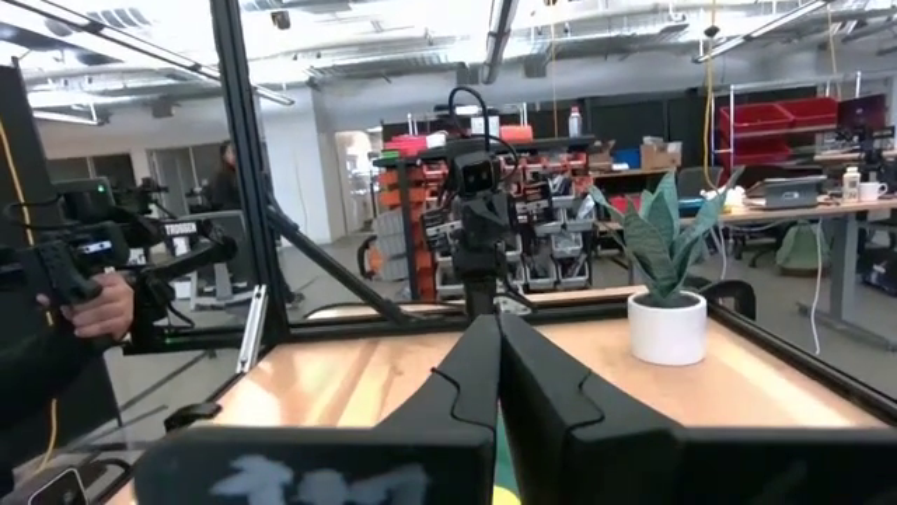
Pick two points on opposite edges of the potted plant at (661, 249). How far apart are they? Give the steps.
Physical size: about 23.5 cm
Edges: (659, 363), (663, 177)
Size in pixels = sqrt((663 - 659)^2 + (363 - 177)^2) = 186 px
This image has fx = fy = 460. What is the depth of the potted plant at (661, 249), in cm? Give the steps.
Depth = focal length * physical size / size in pixels = 460 * 23.5 / 186 = 58.1 cm
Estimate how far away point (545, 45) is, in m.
4.551
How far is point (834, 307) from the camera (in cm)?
259.7
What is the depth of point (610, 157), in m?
3.689
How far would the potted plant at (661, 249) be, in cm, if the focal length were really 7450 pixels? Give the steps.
Depth = focal length * physical size / size in pixels = 7450 * 23.5 / 186 = 941.3 cm
